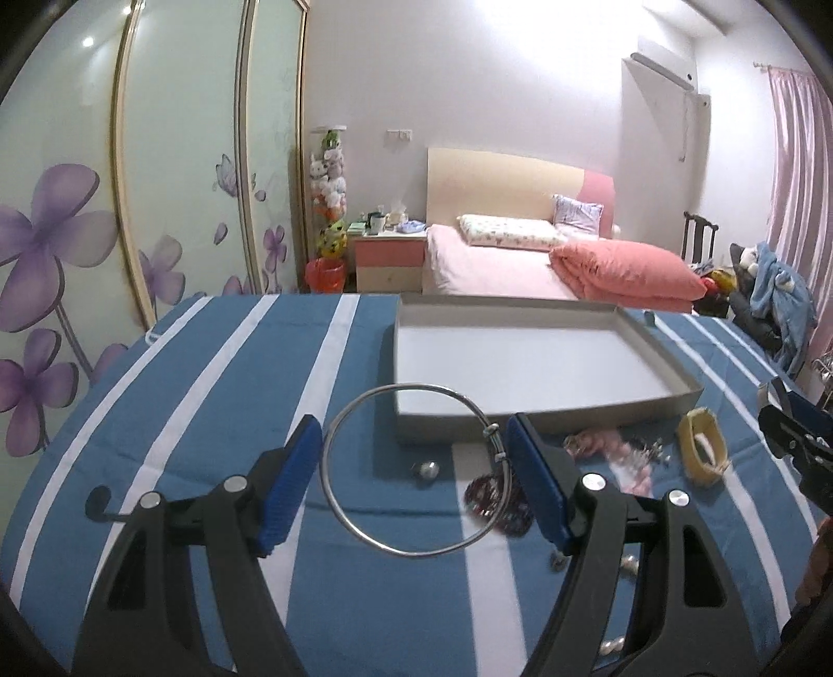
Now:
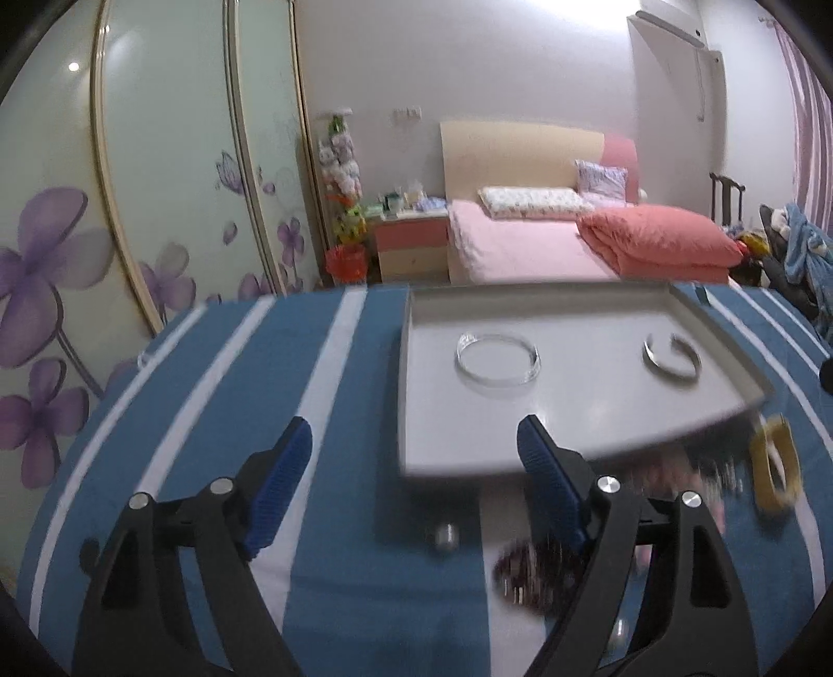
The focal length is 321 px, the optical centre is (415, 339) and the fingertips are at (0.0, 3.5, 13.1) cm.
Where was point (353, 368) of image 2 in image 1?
[351, 355]
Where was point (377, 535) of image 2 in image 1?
[374, 471]
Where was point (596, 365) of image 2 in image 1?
[549, 365]
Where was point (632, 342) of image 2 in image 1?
[579, 350]
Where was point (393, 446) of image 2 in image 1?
[389, 404]
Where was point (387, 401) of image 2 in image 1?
[381, 380]
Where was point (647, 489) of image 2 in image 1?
[581, 450]
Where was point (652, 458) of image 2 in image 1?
[586, 430]
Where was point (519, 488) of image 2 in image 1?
[483, 442]
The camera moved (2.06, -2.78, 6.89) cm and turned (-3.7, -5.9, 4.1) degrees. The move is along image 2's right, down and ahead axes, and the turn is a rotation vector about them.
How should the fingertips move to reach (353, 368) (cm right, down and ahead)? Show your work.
In image 1: (351, 355)
Lens distortion: small
With the camera's turn undone = (351, 355) rotated by (3.7, 5.9, -4.1) degrees = (385, 337)
Parallax in x = 385 - 353 = 32 px
Pixels from centre = 385 - 415 = -30 px
Depth = (focal length * move right - pixels from centre * move ahead) / parallax = (321 * 2.06 - (-30) * 6.89) / 32 = (661.26 - (-206.7)) / 32 = 867.96 / 32 = 27.1 cm
Right of the camera = (x - centre x) * depth / focal length = (353 - 415) * 27.1 / 321 = -5.2 cm
Down from the camera = (y - centre y) * depth / focal length = (368 - 339) * 27.1 / 321 = 2.4 cm
Offset = (right, down, depth) - fingertips = (-5.2, 2.4, 27.1) - (0.0, 3.5, 13.1) = (-5.2, -1.1, 14.0) cm
Between the fingers? no
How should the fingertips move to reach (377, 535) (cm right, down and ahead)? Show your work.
In image 1: (374, 471)
Lens distortion: too large to triangulate
Depth ≈ 15.3 cm
Right of the camera ≈ -2.1 cm
Down from the camera ≈ 10.9 cm
Offset = (right, down, depth) - fingertips = (-2.1, 10.9, 15.3) - (0.0, 3.5, 13.1) = (-2.1, 7.4, 2.2) cm
Between the fingers? no
